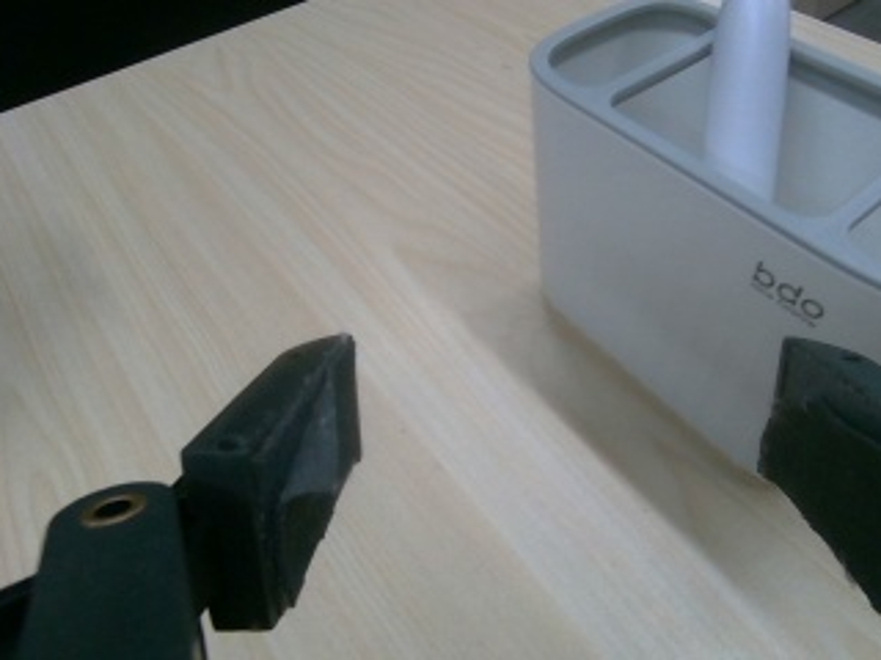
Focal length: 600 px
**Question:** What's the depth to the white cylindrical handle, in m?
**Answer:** 0.181 m

